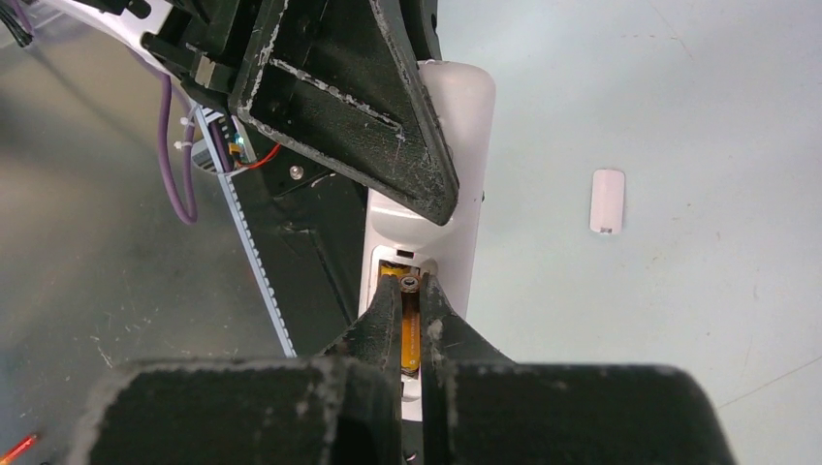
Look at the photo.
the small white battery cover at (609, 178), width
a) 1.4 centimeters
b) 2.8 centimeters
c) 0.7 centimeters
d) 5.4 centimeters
b) 2.8 centimeters
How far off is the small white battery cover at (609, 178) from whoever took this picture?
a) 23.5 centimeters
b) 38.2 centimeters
b) 38.2 centimeters
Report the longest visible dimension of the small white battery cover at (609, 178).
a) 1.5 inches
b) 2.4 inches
b) 2.4 inches
